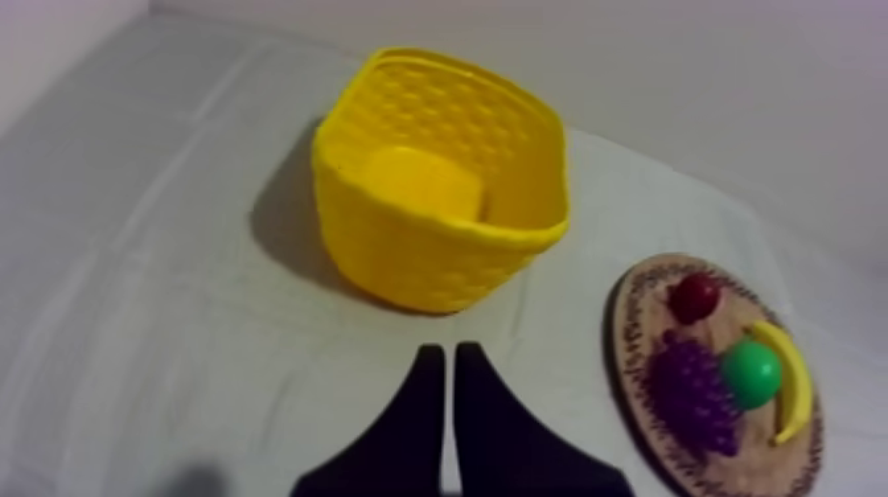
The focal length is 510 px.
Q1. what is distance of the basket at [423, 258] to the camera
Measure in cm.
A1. approximately 35.0 centimeters

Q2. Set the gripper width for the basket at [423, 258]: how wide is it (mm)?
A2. approximately 183 millimeters

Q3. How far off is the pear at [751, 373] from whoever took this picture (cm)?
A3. approximately 42.0 centimeters

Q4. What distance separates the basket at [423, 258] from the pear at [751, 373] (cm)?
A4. approximately 33.9 centimeters

